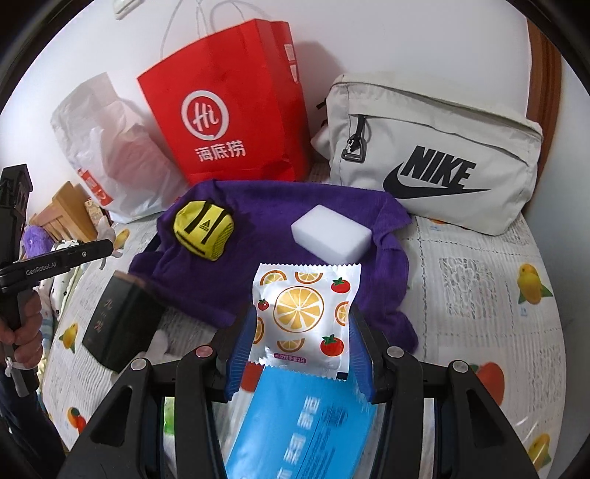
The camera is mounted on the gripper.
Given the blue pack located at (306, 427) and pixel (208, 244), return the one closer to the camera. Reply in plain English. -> The blue pack located at (306, 427) is in front.
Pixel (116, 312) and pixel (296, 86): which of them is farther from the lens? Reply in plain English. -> Pixel (296, 86) sits farther back.
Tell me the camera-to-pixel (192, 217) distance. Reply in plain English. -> 321 mm from the camera.
